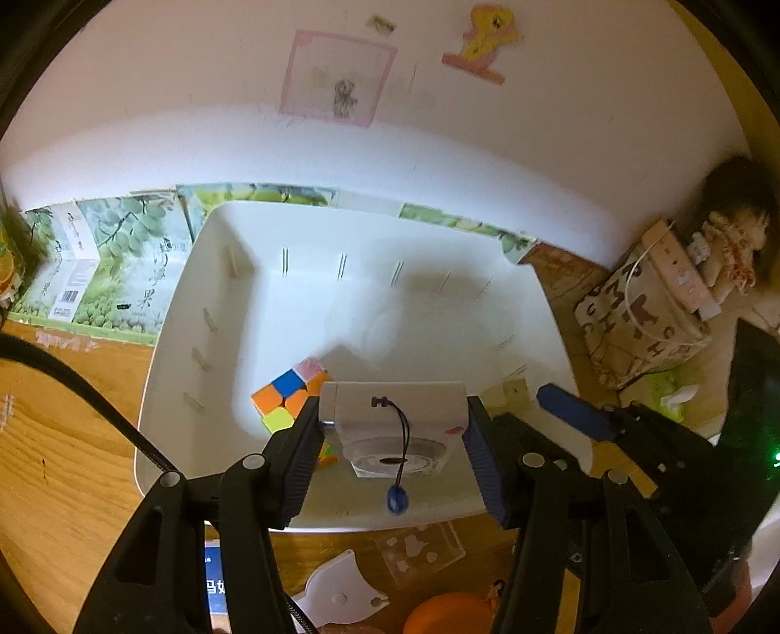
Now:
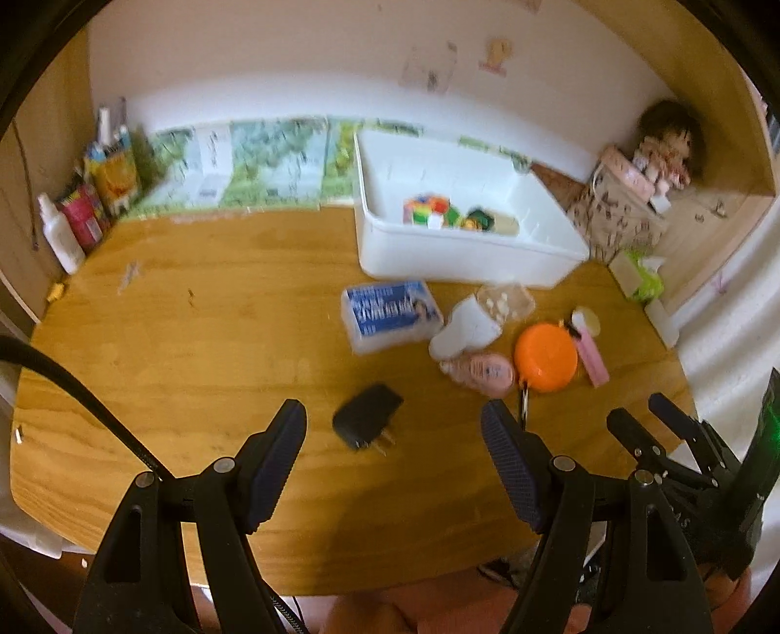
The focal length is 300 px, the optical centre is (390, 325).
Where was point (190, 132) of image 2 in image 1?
[50, 212]
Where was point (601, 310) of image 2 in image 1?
hidden
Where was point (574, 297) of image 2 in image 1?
hidden
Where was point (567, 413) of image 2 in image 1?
out of view
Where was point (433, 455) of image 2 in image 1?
out of view
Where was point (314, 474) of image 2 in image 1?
out of view
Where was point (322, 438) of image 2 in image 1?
out of view
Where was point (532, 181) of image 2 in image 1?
[528, 283]
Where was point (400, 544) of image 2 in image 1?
out of view
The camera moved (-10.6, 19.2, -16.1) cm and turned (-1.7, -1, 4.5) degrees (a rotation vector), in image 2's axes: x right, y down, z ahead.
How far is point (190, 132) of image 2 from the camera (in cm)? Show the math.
Match in image 1: (50, 212)
Lens distortion: too large to triangulate
Estimated depth ≈ 31.7 cm
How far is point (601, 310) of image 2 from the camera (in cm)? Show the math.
Match in image 1: hidden, so can't triangulate
Estimated depth ≈ 42.2 cm
